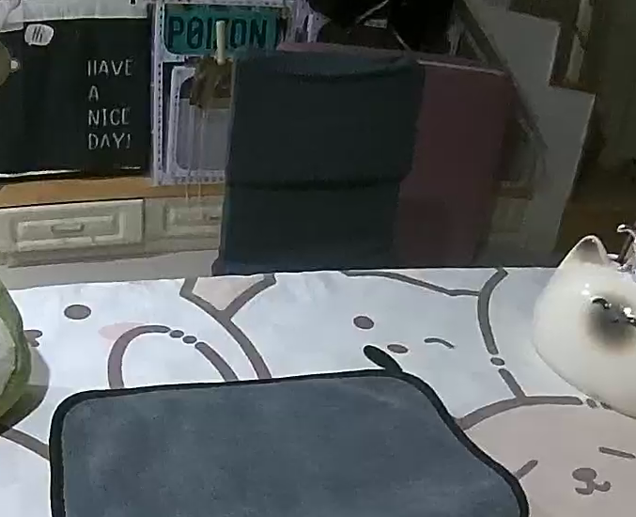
depth of the dark grey towel at pixel (267, 476)
Answer in centimetres. Tell me briefly.
=> Roughly 44.5 centimetres from the viewpoint.
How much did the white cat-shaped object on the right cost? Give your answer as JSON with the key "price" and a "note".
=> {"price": null, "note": "The price can't be told from the photo."}
How far off is the white cat figurine at pixel (618, 349) from whoever took this picture in centimetres? Tell me briefly.
=> 57.6 centimetres.
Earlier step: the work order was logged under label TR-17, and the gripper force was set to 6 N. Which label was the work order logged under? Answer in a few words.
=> Label TR-17
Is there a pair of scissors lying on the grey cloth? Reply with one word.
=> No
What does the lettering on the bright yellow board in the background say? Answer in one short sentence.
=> The board is black, not yellow, and it says "HAVE A NICE DAY!"
